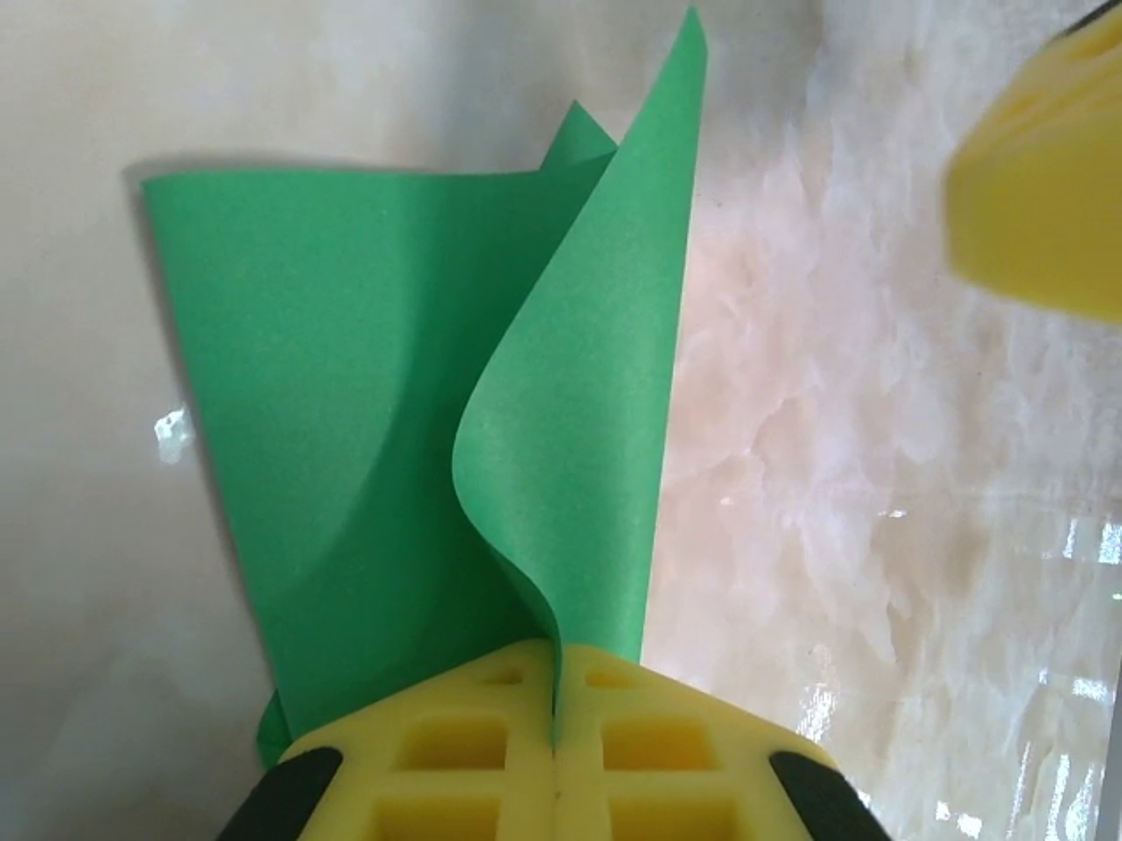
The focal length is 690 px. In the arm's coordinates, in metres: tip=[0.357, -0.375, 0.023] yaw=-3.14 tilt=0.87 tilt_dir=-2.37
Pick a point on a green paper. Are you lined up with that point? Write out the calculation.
Green paper: pixel (430, 358)
Where the gripper would land if lowered straight down: (532, 671)
Offset right in the picture ≈ -0.019 m
Offset up in the picture ≈ 0.042 m
Picture right, in the arm's axes = (cos(yaw), sin(yaw)) = (cos(-3.14), sin(-3.14)) = (-1.000, -0.002)
Picture up, in the arm's axes = (-sin(yaw), cos(yaw)) = (0.002, -1.000)
Move = offset right × picture right + offset up × picture up = -0.019 × (-1.000, -0.002) + 0.042 × (0.002, -1.000) = (0.019, -0.042) m
New position = tip + move = (0.357, -0.375) + (0.019, -0.042) = (0.376, -0.417) m
Length of the move = √(0.019² + (-0.042)²) = 0.046 m
Lined up (within 0.02 m)? 0.046 ≥ 0.02, so no
